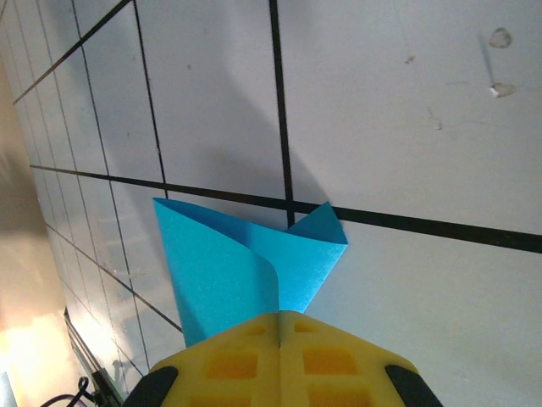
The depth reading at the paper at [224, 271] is 12 cm.
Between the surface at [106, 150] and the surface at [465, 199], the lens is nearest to the surface at [465, 199].
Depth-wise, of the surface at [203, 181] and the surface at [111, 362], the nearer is the surface at [203, 181].
